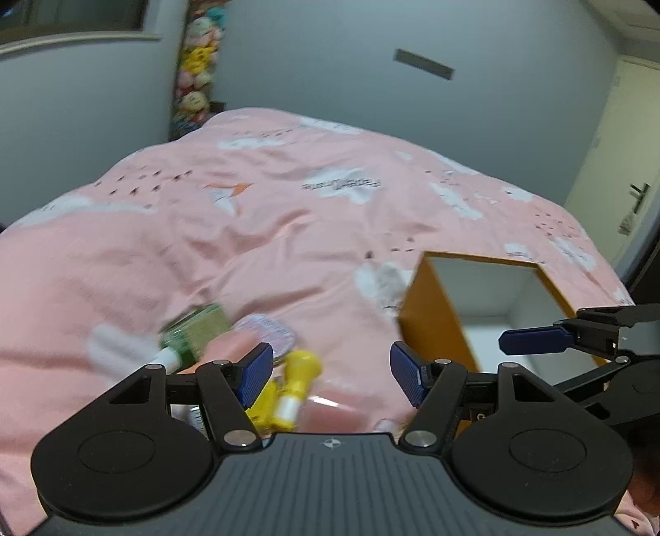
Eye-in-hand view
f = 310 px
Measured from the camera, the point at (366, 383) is 0.31 metres away.
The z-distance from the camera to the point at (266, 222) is 0.46 metres.
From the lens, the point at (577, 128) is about 1.75 metres away.
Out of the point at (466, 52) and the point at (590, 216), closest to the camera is the point at (466, 52).
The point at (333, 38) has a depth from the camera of 1.61 metres.
